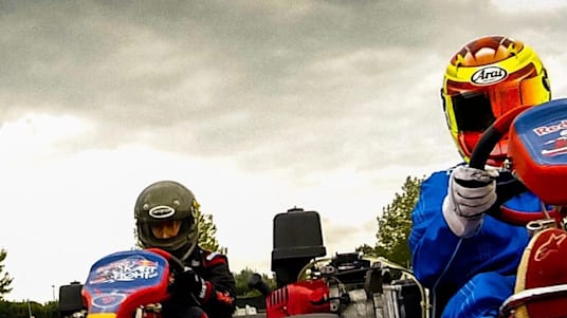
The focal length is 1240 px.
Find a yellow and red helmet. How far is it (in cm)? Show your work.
Position in the image: (490, 88)
Endpoints: (454, 137), (524, 43)
Apparent size = √((524 - 454)² + (137 - 43)²) = 117 px
True size ≈ 26.8 cm
Distance from the camera = focal length × true size / apparent size = 1240 × 26.8 / 117 = 284.0 cm
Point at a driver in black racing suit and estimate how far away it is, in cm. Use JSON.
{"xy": [193, 262], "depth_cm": 466.7}
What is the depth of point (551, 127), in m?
2.082
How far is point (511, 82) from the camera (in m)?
2.839
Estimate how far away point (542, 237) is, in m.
2.268
